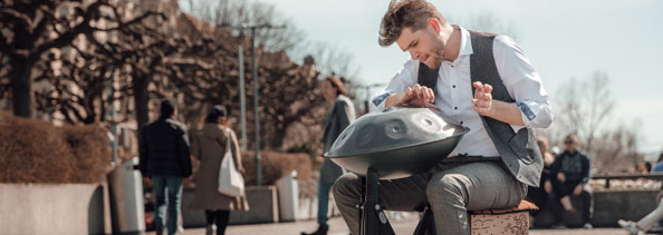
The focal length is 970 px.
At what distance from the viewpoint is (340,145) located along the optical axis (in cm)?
363

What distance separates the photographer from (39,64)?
27.4 meters

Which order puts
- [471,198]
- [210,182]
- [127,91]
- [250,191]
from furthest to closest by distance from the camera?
1. [127,91]
2. [250,191]
3. [210,182]
4. [471,198]

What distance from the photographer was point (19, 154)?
12406 mm

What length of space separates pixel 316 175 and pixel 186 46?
5659 millimetres

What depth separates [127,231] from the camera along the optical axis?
14656mm

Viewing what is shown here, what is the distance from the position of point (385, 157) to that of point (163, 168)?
8367 mm

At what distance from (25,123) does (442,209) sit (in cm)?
1001

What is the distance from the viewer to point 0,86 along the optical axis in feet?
82.6

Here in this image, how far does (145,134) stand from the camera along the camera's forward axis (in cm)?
1192

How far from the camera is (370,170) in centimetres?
358

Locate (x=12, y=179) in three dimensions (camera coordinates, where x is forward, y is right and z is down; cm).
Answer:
(1233, -405, 79)

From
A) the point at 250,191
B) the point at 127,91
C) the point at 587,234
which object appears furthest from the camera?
the point at 127,91

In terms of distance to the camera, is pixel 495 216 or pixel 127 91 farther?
pixel 127 91

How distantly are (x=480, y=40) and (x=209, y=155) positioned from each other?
809 cm

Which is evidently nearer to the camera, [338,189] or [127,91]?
[338,189]

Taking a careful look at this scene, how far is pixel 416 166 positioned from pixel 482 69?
738 millimetres

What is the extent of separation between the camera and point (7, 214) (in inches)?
469

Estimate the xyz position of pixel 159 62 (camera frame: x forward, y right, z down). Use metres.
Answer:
(24.23, -4.31, -1.37)

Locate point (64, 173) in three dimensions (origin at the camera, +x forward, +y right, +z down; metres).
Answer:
(13.92, -3.84, 0.80)

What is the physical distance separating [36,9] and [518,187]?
59.8ft

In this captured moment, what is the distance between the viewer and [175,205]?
11711 millimetres

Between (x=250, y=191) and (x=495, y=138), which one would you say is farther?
(x=250, y=191)
